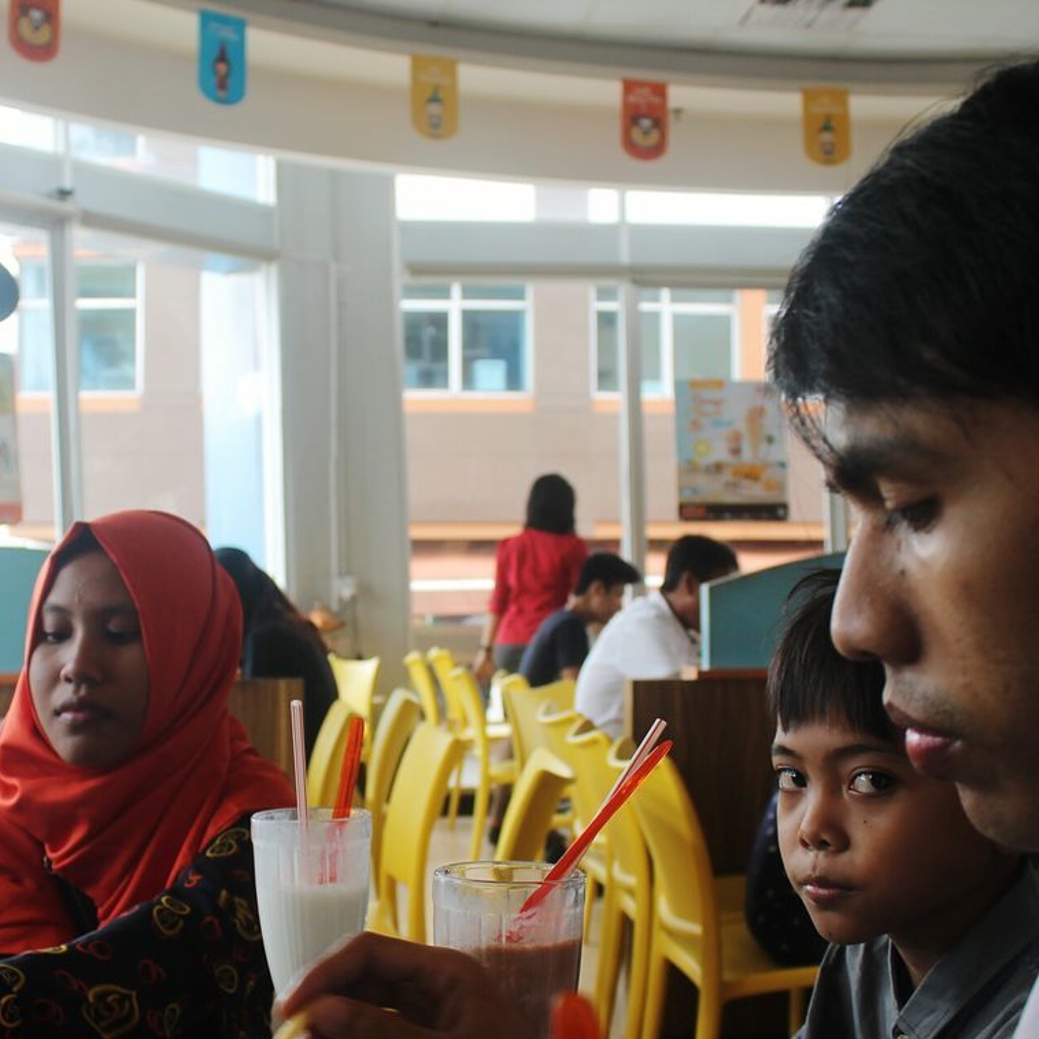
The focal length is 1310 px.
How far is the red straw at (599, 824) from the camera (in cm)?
91.3
